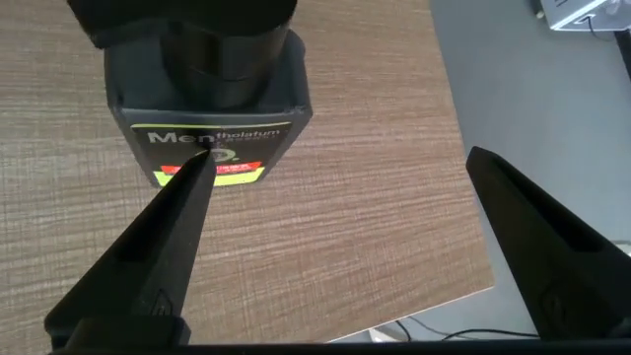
- Quick one: depth of the dark container at (206,108) (cm)? Format: JSON
- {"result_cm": 9.4}
- How far is the spot at pixel (418,84) beyond the spot at pixel (259,31) as seen from the camera (cm)? Format: JSON
- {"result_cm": 20.4}
- what is distance of the spot at pixel (367,103) to the camera
Report lengths in cm. Format: JSON
- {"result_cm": 24.8}
- The spot at pixel (339,152) and the spot at pixel (167,337): which one is nearer to the camera? Format: JSON
- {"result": "spot at pixel (167,337)"}
- I want to know how far the spot at pixel (417,144) is from the camera. Report lengths in cm. Format: JSON
- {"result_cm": 26.0}
- How far apart, point to point, are the dark container at (206,108) and the spot at pixel (259,31) (cm)? Format: JSON
- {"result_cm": 3.5}
- How far into the scene is the spot at pixel (114,275), counting from the camera (cm)? Format: JSON
- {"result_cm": 6.9}
- Length of the straight line joining the spot at pixel (114,275) and the spot at pixel (167,337) (cm)? Format: JSON
- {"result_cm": 2.2}
